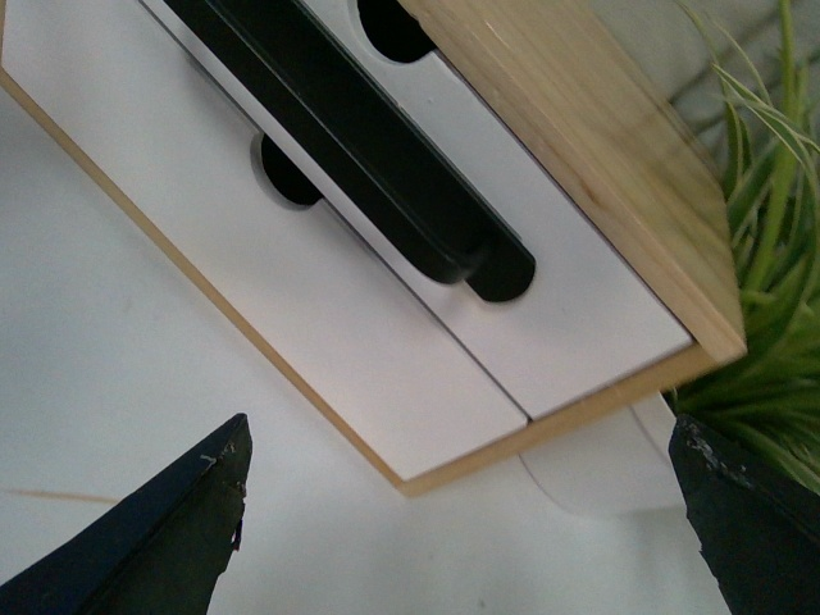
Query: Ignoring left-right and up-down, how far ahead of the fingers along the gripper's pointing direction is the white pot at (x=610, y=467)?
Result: ~16.7 cm
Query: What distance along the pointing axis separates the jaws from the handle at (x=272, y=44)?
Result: ~11.8 cm
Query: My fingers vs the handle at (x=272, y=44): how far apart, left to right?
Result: left: 5.5 cm
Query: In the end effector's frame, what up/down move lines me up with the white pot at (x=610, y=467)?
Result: down: 18.9 cm
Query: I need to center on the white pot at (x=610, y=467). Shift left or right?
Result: right
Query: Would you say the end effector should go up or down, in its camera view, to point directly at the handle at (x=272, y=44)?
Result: up
